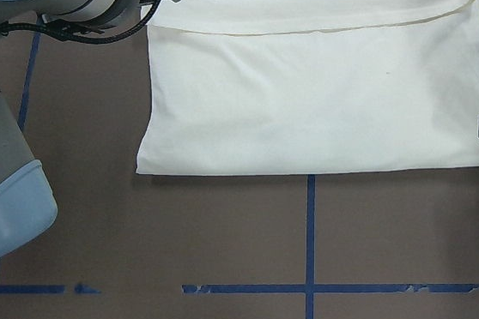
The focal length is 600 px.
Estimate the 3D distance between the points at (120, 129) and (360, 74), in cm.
34.1
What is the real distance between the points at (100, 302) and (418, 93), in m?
0.488
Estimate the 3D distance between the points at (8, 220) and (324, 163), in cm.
44.5
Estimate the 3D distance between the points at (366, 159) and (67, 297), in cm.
41.5
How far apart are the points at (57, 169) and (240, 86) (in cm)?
26.8
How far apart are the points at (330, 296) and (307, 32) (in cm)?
36.1
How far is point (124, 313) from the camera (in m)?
0.741
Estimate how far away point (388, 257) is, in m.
0.768
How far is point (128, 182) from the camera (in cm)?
80.0
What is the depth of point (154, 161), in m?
0.784
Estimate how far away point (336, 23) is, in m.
0.880
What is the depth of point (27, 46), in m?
0.867
